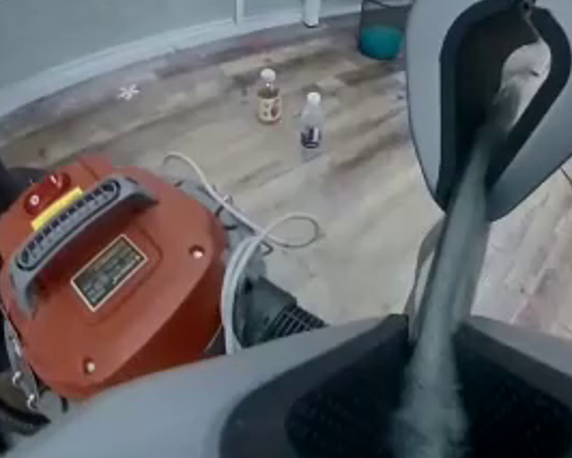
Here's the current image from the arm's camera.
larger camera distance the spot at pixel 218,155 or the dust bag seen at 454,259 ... the spot at pixel 218,155
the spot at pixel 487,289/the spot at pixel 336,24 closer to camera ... the spot at pixel 487,289
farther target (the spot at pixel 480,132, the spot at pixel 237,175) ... the spot at pixel 237,175
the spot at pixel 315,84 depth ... 45 inches
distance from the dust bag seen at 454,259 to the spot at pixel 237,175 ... 33 inches
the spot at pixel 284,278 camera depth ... 30 inches
